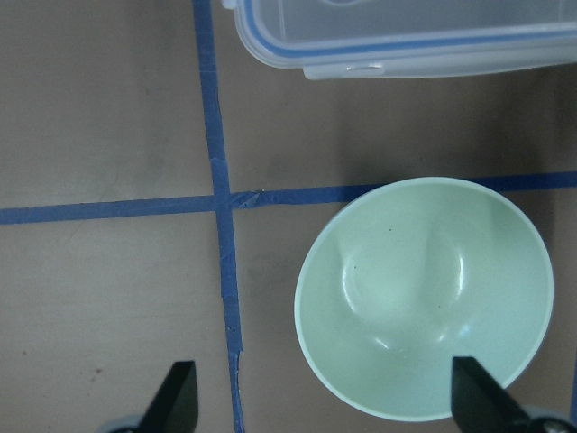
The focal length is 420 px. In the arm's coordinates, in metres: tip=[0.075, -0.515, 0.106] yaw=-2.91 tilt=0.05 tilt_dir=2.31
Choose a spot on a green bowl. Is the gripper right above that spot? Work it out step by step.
Green bowl: at (429, 271)
Spot straight below the gripper: (310, 305)
Error right in the picture: about 0.078 m
Error up in the picture: about 0.007 m
Picture right, in the arm's axes = (cos(yaw), sin(yaw)) = (cos(-2.91), sin(-2.91)) = (-0.973, -0.230)
Picture up, in the arm's axes = (-sin(yaw), cos(yaw)) = (0.230, -0.973)
Move = error right * picture right + error up * picture up = 0.078 * (-0.973, -0.230) + 0.007 * (0.230, -0.973) = (-0.074, -0.025) m
Goal = tip + move = (0.075, -0.515) + (-0.074, -0.025) = (0.001, -0.540) m
Distance to move = sqrt((-0.074)^2 + (-0.025)^2) = 0.078 m
Lined up (within 0.02 m)? 0.078 >= 0.02, so no
